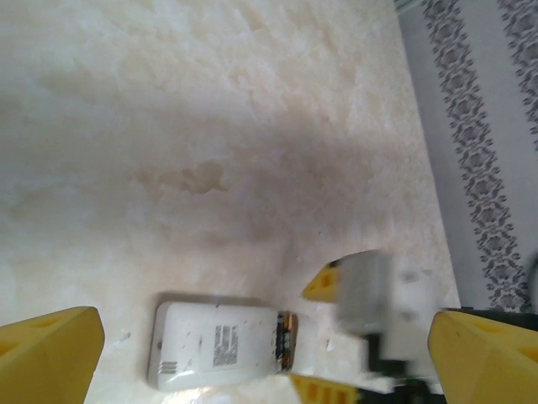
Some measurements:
Is the remote near (214, 346) higher or lower than the gripper's aim point in the wrist camera, and by what distance?
[A] 11.2 cm down [B] 11.2 cm up

[A]

How far from the tips of my gripper is the batteries near (286, 341)?
[A] 9.9 cm [B] 4.8 cm [C] 20.3 cm [D] 41.7 cm

[C]

What is the depth value of the remote near (214, 346)?
[A] 14.4 cm [B] 34.5 cm [C] 22.3 cm

[C]

So is the remote near (214, 346) left of the fingers, or right of them?
[A] left [B] right

[A]

